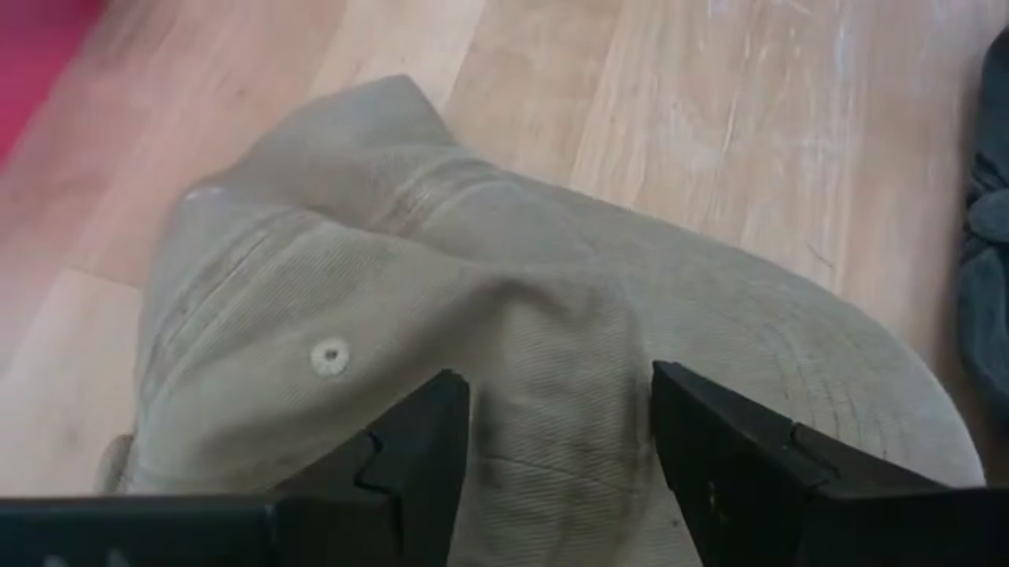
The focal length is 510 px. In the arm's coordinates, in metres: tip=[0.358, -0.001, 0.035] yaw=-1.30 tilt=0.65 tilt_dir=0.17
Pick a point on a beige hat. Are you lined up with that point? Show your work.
Beige hat: pixel (369, 251)
Spot straight below the gripper: (555, 377)
Offset right in the image ≈ -0.041 m
Offset up in the image ≈ 0.028 m
Image right, in the arm's axes = (cos(yaw), sin(yaw)) = (cos(-1.30), sin(-1.30)) = (0.267, -0.964)
Image up, in the arm's axes = (-sin(yaw), cos(yaw)) = (0.964, 0.267)
Move = offset right * image right + offset up * image up = -0.041 * (0.267, -0.964) + 0.028 * (0.964, 0.267) = (0.016, 0.047) m
New position = tip + move = (0.358, -0.001) + (0.016, 0.047) = (0.374, 0.046) m
Length of the move = sqrt(0.016^2 + 0.047^2) = 0.050 m
Lined up (within 0.02 m)? 0.050 >= 0.02, so no
